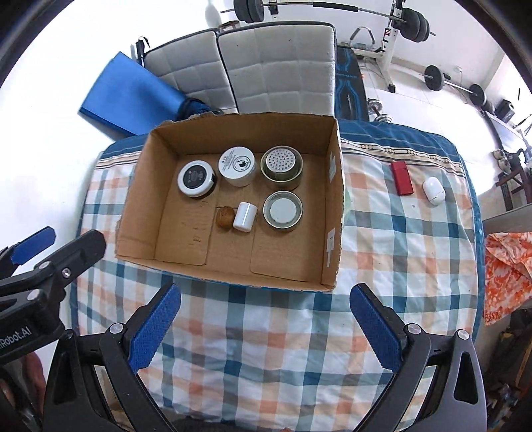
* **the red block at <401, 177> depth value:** 12.6 in
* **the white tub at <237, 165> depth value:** 13.5 in
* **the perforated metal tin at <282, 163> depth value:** 12.0 in
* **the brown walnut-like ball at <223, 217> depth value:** 13.6 in
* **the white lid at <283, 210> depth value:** 12.7 in
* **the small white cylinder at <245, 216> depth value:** 13.2 in
